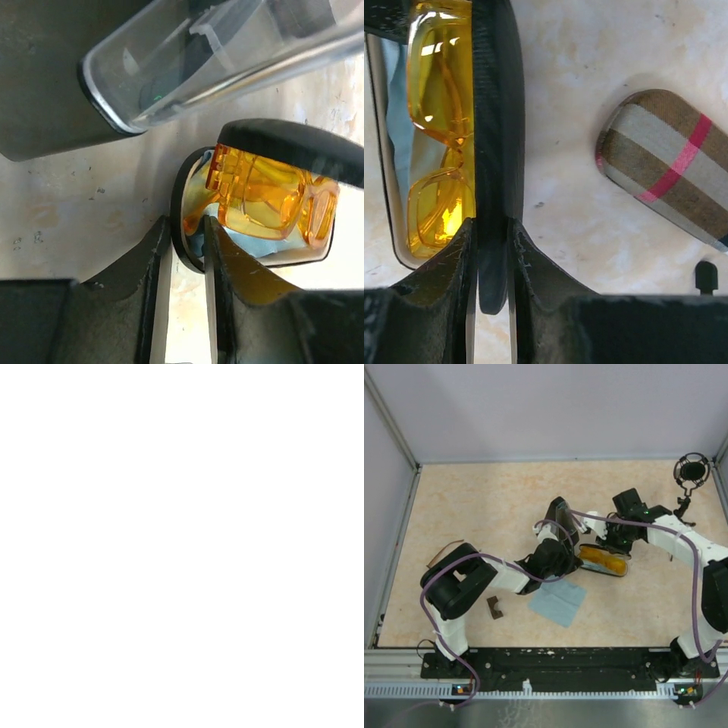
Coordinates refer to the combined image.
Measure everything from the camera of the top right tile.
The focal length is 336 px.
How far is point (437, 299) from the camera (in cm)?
6.7
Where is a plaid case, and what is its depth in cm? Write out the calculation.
Pixel: (688, 174)
Opposite edges: (665, 217), (725, 134)
Size in pixels = sqrt((725 - 665)^2 + (217 - 134)^2) = 102 px
Real size ≈ 6.0 cm
Distance = focal length * real size / size in pixels = 336 * 6.0 / 102 = 19.8 cm
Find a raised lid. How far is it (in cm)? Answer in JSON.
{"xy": [495, 108], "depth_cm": 12.5}
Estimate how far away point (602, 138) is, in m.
0.198
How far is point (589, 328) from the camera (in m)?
0.032
